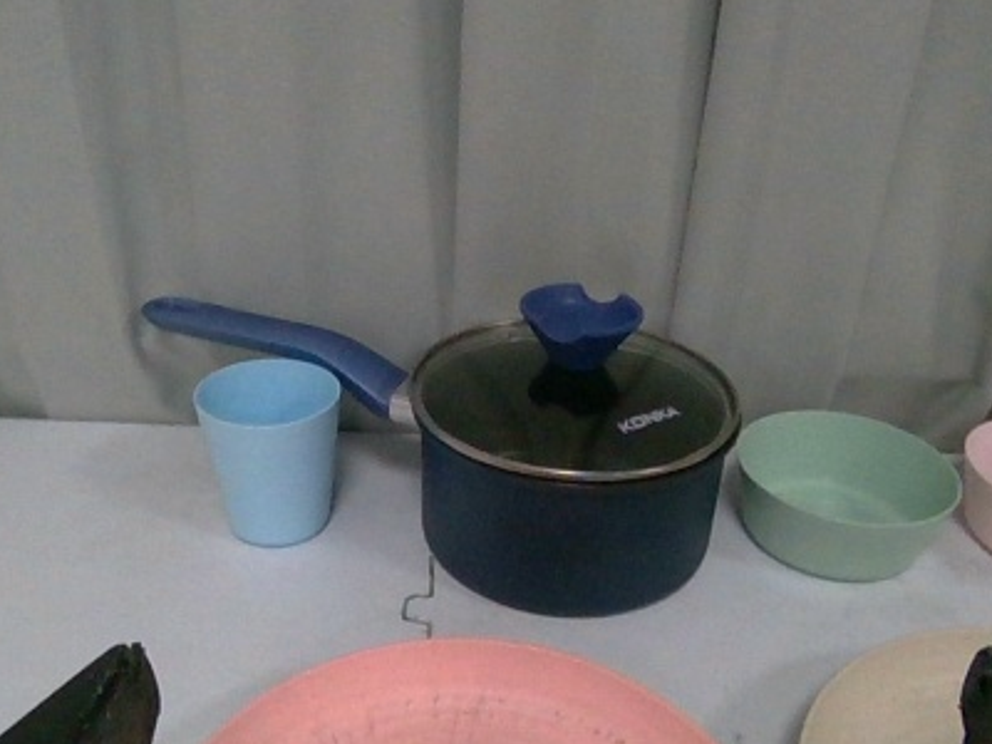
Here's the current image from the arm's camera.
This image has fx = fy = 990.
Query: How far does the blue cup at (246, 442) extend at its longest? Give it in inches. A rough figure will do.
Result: 4 in
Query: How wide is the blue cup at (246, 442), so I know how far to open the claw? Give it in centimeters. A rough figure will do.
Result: 7 cm
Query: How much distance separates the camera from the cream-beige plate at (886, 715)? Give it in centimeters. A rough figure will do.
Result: 43 cm
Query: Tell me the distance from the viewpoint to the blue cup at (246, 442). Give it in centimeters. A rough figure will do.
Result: 50 cm
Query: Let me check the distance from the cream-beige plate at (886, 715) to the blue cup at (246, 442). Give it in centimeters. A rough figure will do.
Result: 33 cm
